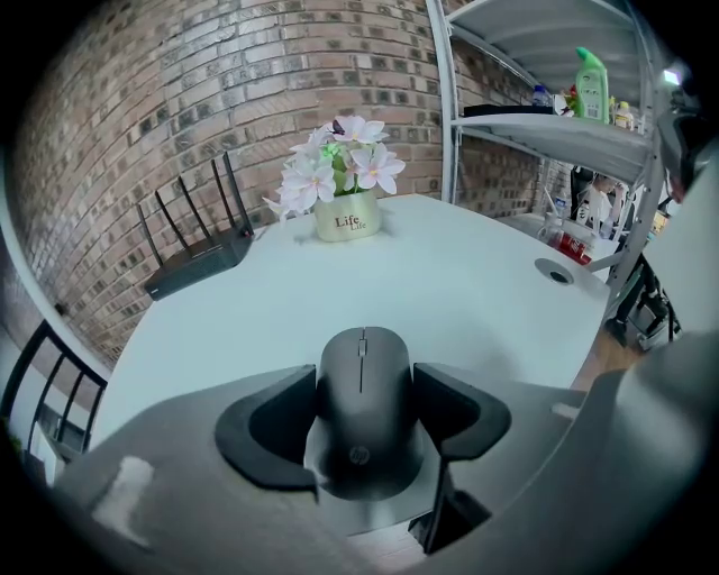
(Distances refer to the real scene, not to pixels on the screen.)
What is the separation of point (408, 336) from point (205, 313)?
261mm

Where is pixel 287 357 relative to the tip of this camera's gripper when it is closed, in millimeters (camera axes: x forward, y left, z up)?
(20, 72, -11)

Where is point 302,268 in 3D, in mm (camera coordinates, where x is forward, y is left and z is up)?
(237, 86, 19)

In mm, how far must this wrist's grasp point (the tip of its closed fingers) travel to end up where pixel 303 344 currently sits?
66

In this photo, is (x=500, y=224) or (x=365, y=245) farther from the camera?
(x=500, y=224)

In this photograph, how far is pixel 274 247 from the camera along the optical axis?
318mm

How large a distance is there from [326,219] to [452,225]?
0.239 metres

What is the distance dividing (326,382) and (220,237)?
1.298ft

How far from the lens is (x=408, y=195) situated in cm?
53.2

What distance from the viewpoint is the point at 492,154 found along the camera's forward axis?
0.549 m

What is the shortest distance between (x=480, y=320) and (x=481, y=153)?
2.697 ft

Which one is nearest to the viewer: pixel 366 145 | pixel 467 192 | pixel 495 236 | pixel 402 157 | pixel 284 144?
pixel 366 145

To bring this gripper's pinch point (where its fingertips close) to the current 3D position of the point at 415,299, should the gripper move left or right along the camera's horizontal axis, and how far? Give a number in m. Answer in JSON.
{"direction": "right", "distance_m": 0.045}

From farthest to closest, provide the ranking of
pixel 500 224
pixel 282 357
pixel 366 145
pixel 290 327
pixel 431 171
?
pixel 431 171 > pixel 500 224 > pixel 366 145 > pixel 290 327 > pixel 282 357

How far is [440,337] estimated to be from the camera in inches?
5.05

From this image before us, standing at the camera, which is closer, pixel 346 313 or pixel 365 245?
pixel 346 313

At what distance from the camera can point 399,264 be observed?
216mm

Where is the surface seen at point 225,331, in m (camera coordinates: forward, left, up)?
(0.157, 0.155, -0.056)

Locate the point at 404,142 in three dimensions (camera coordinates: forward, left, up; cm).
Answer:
(45.1, -13.7, 45.5)

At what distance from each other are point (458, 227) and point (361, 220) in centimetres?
18.7

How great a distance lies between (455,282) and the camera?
0.176 meters

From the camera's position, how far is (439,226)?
302 mm

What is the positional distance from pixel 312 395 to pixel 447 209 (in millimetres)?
460

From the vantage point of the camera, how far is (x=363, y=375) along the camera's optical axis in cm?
8.7

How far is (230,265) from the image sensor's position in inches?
10.68

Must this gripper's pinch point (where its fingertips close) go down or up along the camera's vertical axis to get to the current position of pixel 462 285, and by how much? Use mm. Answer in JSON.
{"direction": "up", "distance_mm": 49}

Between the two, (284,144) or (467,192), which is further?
(467,192)
